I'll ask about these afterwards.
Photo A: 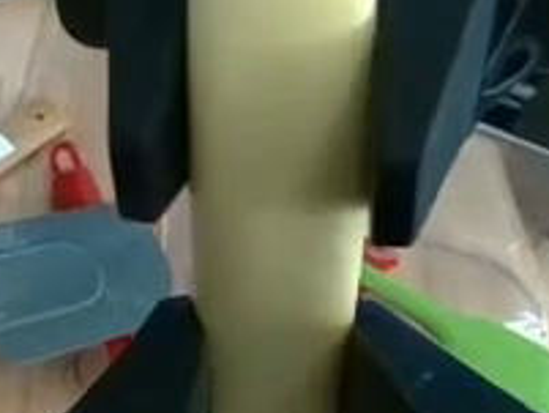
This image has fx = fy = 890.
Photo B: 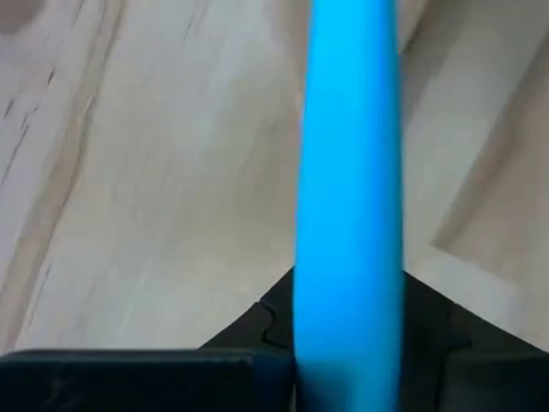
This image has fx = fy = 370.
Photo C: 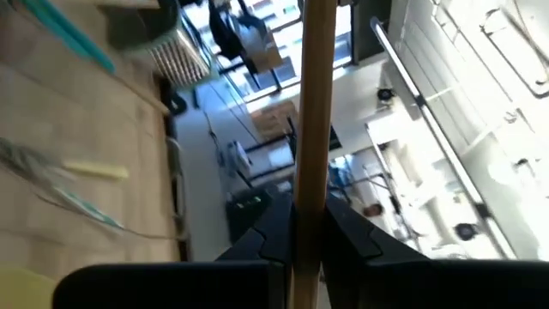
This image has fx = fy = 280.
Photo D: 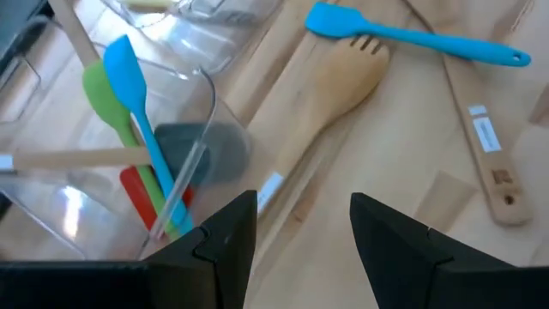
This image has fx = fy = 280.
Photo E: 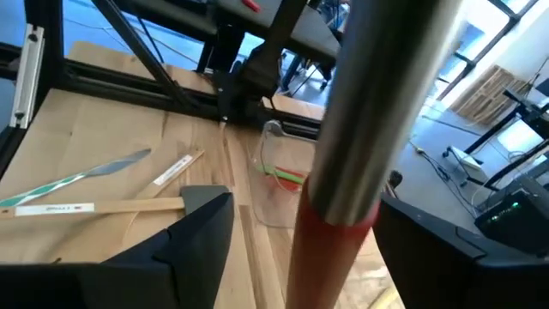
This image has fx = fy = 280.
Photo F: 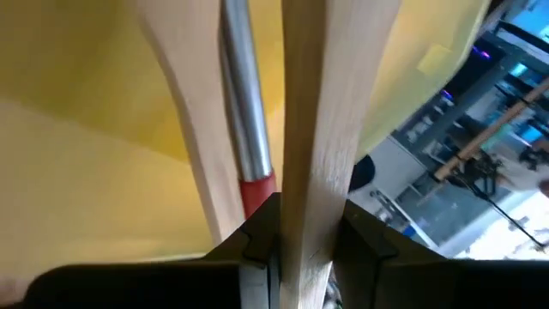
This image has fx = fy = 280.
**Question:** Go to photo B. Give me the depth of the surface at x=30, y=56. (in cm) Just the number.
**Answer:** 11.6

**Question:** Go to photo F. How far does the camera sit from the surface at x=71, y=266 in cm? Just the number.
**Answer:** 3.4

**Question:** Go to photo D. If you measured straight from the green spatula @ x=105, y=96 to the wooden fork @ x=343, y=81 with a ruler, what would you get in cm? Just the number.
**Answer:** 23.0

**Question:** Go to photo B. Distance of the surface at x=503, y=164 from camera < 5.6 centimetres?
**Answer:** no

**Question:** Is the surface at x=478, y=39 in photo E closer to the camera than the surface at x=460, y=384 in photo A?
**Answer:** no

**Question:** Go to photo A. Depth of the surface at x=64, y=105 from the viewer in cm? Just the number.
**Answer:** 44.1

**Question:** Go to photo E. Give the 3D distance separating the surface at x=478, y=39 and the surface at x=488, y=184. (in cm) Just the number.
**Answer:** 254.5

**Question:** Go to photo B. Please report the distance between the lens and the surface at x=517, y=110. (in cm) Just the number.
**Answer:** 12.0

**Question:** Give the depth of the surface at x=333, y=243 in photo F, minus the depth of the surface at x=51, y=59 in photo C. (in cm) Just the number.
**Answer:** -32.3

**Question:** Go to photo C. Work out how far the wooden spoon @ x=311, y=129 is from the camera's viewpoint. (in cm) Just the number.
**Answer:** 8.6

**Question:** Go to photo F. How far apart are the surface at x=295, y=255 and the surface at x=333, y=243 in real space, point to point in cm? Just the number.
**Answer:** 1.4

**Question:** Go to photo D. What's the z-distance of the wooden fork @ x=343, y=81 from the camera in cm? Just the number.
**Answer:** 28.0

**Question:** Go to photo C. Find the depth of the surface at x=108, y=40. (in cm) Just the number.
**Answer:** 55.9

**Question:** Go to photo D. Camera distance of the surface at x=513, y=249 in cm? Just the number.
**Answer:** 21.0

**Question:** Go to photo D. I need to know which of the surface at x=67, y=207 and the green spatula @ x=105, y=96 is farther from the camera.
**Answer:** surface at x=67, y=207

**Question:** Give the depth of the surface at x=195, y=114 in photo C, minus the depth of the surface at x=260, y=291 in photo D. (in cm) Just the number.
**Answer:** 300.3

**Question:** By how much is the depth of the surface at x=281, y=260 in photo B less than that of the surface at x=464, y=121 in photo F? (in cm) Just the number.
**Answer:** 232.6

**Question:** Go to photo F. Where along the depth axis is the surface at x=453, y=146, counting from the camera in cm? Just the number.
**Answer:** 250.1

